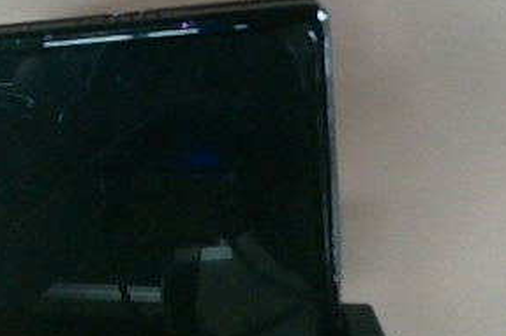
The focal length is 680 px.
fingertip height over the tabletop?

0.038m

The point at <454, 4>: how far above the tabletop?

0.000m

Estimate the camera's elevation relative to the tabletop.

0.173m

